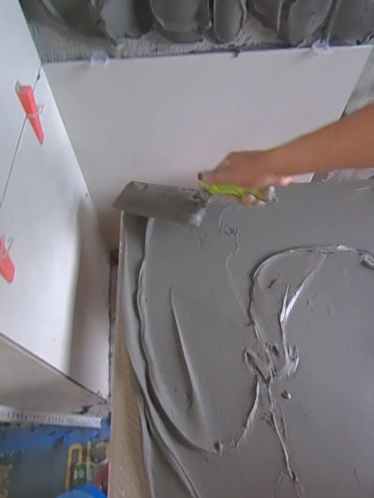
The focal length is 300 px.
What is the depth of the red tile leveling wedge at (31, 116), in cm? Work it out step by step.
Edges: (17, 81), (43, 143)
Actual span ≈ 9.6 cm
Apparent span = √((43 - 17)² + (143 - 81)²) = 67 px
Depth = focal length · actual span / apparent span = 300 · 9.6 / 67 = 43.0 cm
